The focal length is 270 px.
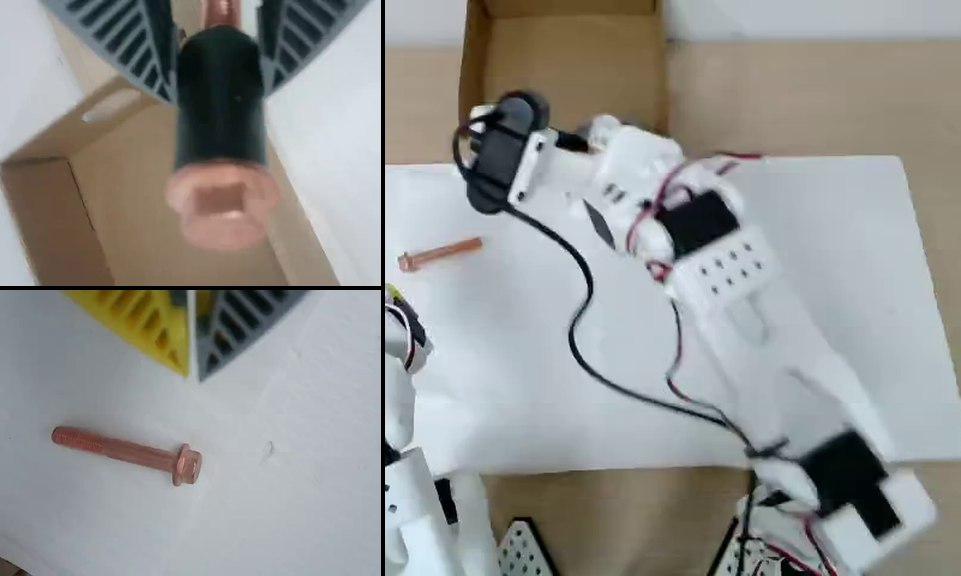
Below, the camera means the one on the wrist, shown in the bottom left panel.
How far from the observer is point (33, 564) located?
0.714 feet

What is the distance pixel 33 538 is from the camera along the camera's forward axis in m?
0.219

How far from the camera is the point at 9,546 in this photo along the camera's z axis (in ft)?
0.715

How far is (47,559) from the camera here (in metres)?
0.218
